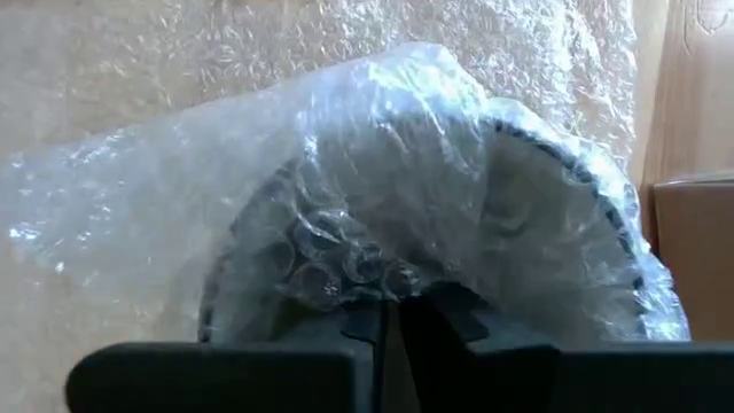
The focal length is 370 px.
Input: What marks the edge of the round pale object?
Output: A dark band runs along its curved edge.
Input: Give me the range from the camera to the spot at (562, 231). (Unit: mm)
Output: Maybe 81 millimeters.
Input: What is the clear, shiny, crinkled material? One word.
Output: Plastic
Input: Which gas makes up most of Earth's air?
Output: Nitrogen
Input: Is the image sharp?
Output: No, it looks rather soft and a little blurry.
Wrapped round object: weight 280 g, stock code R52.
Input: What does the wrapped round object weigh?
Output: The wrapped round object weighs 280 g.
